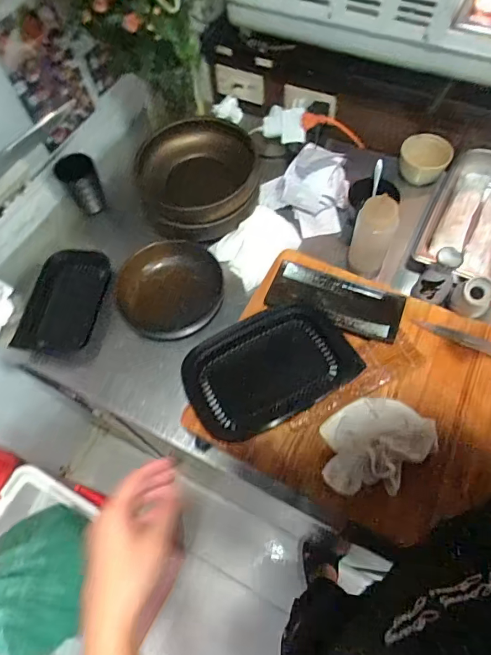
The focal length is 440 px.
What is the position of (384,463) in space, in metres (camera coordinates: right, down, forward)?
(0.190, 0.186, 0.599)

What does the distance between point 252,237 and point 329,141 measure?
1.018 ft

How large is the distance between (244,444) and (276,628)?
97.4 cm

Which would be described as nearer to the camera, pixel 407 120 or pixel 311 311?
pixel 311 311

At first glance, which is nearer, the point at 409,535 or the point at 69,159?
the point at 409,535

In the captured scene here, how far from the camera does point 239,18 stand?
889 mm

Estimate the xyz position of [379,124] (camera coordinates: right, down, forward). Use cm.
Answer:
(28.1, -42.6, 91.4)

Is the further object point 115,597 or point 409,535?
point 409,535

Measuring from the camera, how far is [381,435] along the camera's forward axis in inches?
24.08

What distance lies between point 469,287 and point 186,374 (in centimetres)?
46.1

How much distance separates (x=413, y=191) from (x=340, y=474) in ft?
1.97

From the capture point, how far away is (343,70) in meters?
0.93

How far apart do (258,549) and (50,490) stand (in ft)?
2.26

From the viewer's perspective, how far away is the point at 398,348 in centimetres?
69.8

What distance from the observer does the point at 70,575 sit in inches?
30.46

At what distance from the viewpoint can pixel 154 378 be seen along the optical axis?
29.95 inches

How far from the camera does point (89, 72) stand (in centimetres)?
88.9

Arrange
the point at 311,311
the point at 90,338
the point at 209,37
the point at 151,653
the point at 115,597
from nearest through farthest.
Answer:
the point at 115,597
the point at 311,311
the point at 90,338
the point at 209,37
the point at 151,653

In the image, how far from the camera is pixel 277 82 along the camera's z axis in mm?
999

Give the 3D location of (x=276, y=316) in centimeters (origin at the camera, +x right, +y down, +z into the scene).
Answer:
(5.1, -1.9, 72.0)

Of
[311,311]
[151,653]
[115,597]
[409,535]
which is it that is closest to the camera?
[115,597]

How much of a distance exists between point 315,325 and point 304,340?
0.03m

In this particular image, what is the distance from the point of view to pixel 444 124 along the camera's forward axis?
2.776 ft
